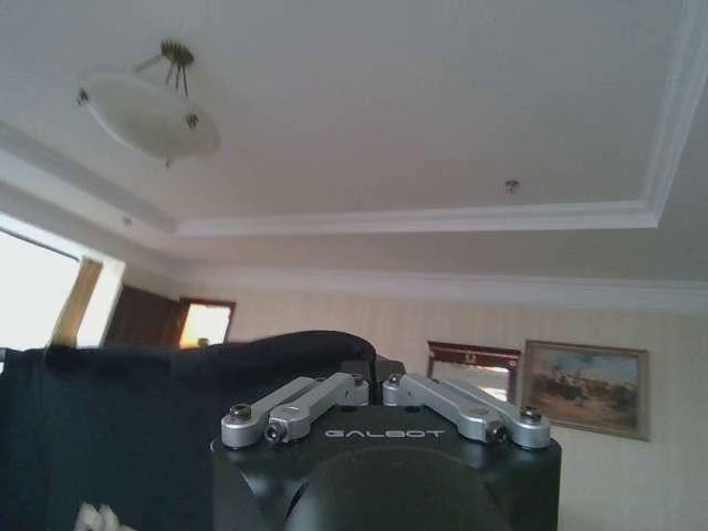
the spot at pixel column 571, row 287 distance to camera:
3.19m
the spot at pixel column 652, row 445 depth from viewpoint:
2.65m
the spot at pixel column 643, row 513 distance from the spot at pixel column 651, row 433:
0.47m
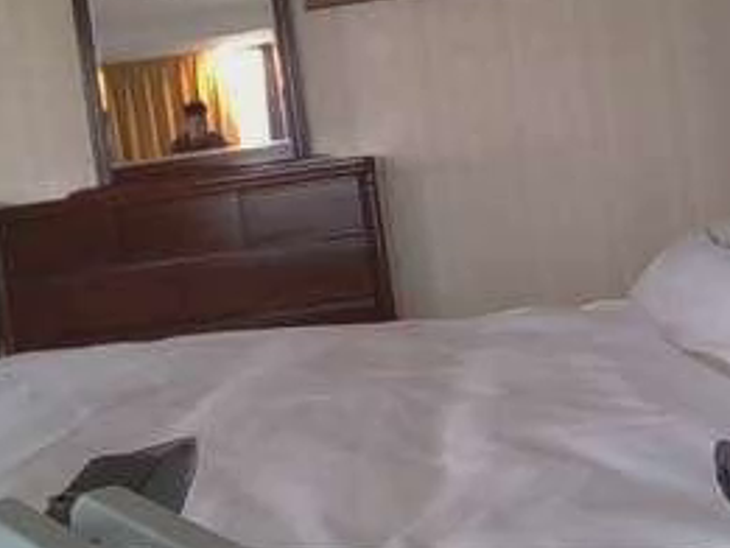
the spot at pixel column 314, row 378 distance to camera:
1.21m
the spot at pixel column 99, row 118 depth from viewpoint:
3.60m
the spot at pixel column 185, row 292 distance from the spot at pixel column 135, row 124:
0.71m
